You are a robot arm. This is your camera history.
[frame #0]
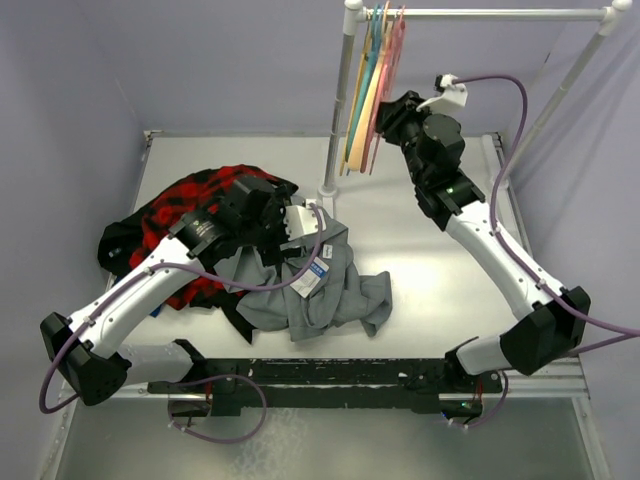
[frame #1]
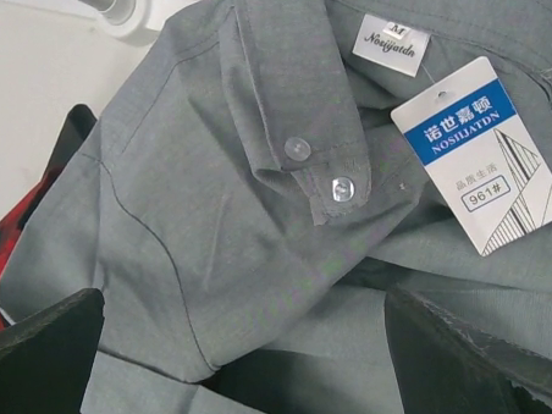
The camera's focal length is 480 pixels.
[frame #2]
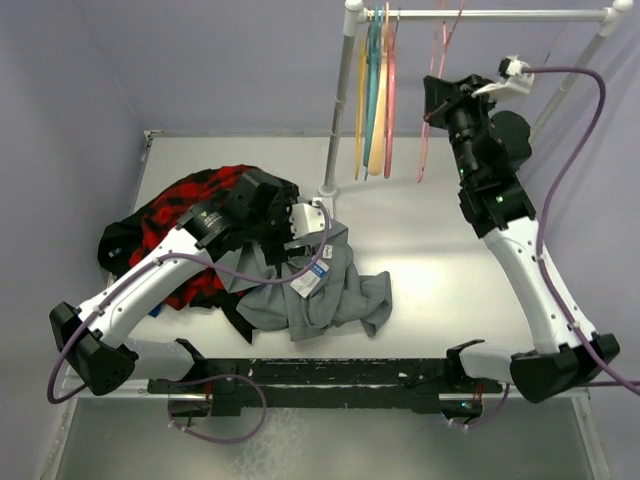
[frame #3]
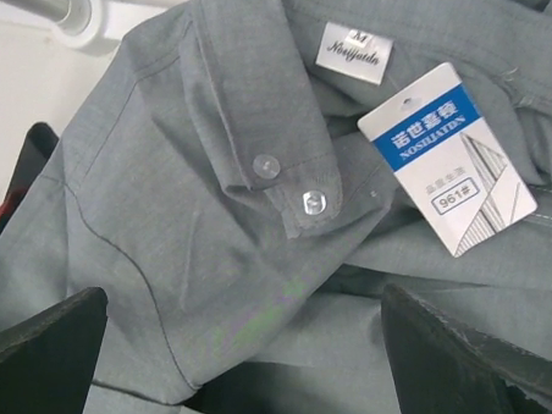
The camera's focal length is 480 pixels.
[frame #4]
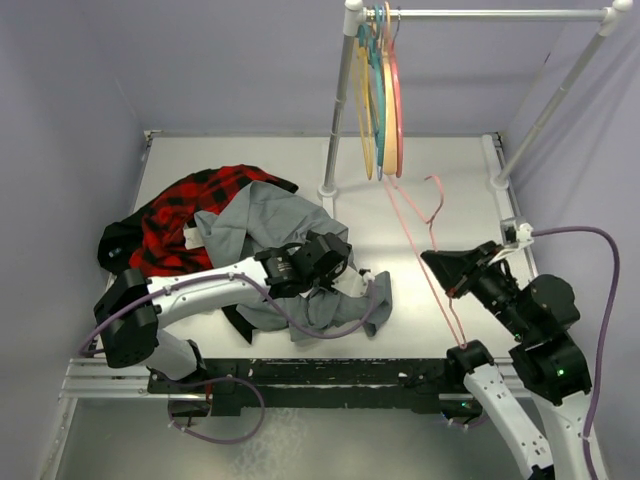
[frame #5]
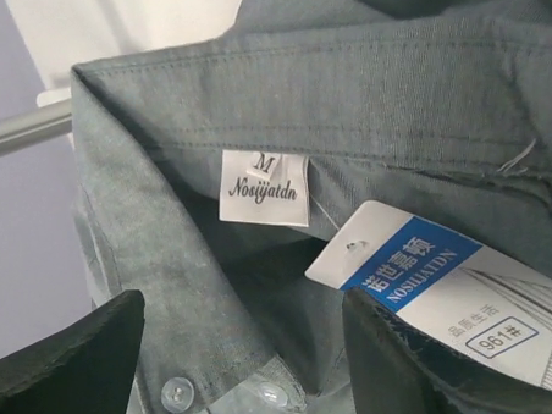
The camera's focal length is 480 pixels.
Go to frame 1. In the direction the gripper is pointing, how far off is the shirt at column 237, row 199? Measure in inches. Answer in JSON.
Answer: {"result_in": 3.9}
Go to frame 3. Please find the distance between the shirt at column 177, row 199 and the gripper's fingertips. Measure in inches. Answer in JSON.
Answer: {"result_in": 4.4}
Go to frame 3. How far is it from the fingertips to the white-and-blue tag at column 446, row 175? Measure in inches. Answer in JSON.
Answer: {"result_in": 5.5}
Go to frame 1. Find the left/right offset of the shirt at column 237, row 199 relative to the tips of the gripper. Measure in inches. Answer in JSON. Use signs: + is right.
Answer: {"right_in": -0.3}
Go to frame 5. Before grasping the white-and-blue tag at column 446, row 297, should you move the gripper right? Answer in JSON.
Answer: {"result": true}
